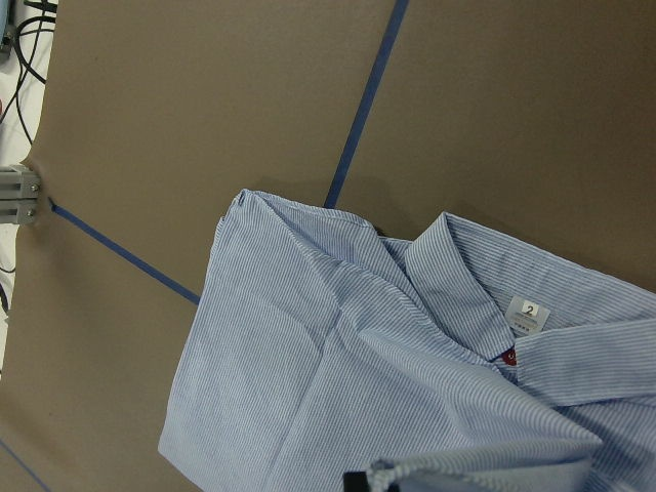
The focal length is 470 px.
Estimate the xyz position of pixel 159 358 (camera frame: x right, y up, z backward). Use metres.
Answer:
(-0.187, -0.125, -0.521)

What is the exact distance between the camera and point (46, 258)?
1.960 ft

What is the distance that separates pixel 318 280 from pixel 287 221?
58 millimetres

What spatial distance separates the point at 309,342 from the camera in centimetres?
41.9

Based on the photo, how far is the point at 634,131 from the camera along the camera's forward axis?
29.6 cm

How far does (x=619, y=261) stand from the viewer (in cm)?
30.8

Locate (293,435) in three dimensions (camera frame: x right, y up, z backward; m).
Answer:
(-0.033, -0.177, -0.441)

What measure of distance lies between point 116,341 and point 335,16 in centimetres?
42.6

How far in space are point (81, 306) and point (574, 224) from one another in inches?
21.24

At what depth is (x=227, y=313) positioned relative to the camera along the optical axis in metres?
0.460

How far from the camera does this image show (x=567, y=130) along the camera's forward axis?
12.34 inches

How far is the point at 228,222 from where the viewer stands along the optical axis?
449 millimetres

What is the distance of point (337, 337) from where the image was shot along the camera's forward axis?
0.403 m

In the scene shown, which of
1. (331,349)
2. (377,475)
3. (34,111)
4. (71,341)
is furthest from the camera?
(34,111)

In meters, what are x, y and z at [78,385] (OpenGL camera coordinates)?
(-0.316, -0.178, -0.597)

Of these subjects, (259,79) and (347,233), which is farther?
(259,79)

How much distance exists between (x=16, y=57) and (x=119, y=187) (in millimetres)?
416

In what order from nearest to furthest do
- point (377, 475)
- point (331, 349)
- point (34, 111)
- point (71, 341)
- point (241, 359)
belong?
point (377, 475)
point (331, 349)
point (241, 359)
point (71, 341)
point (34, 111)

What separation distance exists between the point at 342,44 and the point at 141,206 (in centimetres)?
27.4

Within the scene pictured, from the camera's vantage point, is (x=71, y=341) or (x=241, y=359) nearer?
(x=241, y=359)

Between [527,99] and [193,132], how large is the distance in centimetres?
30.3

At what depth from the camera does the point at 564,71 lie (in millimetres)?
310

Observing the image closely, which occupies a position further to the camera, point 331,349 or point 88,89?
point 88,89
